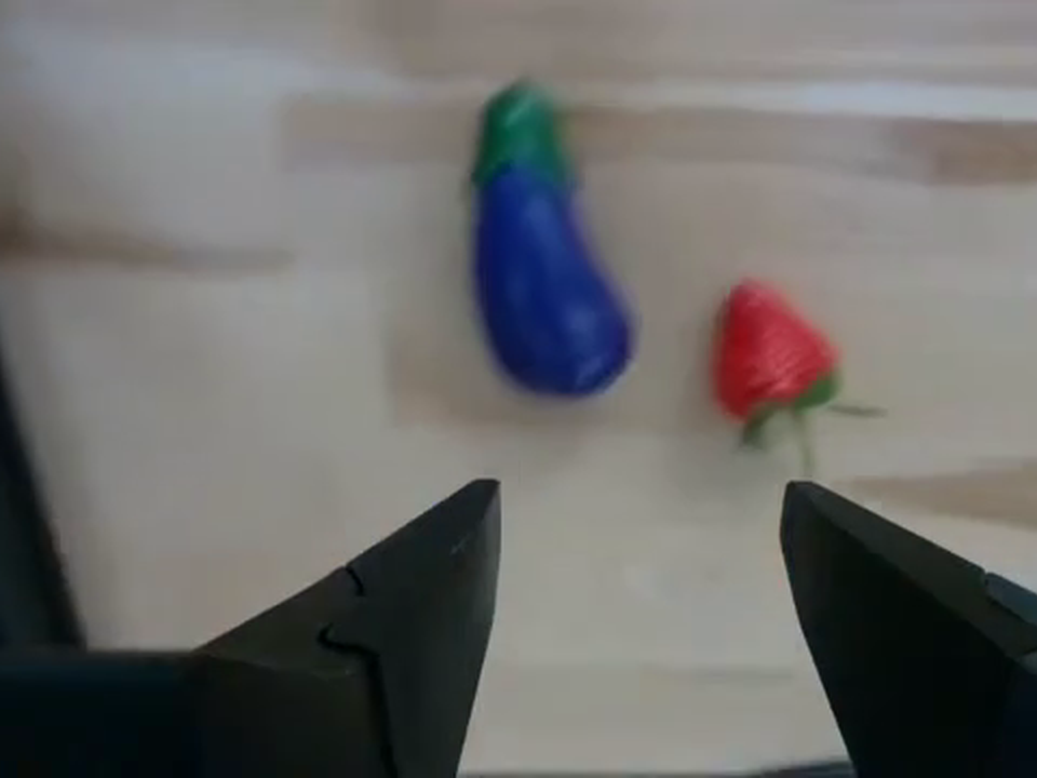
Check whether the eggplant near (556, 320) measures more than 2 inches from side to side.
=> No.
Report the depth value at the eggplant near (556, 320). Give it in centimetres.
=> 16.3 centimetres.
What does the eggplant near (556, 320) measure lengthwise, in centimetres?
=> 6.9 centimetres.
